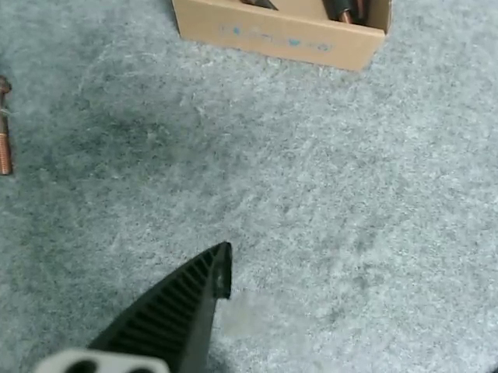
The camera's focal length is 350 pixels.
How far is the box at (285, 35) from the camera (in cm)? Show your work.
Actual size: about 15.6 cm
Endpoints: (180, 35), (385, 35)
Size in pixels = 385 - 180 = 205 px
Depth = focal length * actual size / size in pixels = 350 * 15.6 / 205 = 26.6 cm
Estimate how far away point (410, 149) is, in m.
0.29
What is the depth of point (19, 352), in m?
0.24
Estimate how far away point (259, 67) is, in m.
0.29
